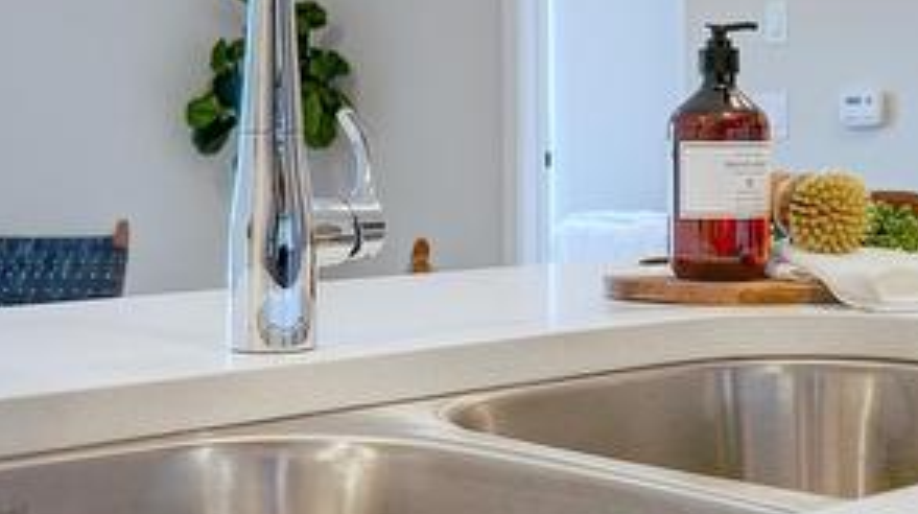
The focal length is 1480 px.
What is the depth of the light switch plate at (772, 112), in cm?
344.9
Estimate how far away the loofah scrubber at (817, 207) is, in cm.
128.1
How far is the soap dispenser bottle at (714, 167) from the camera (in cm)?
123.3
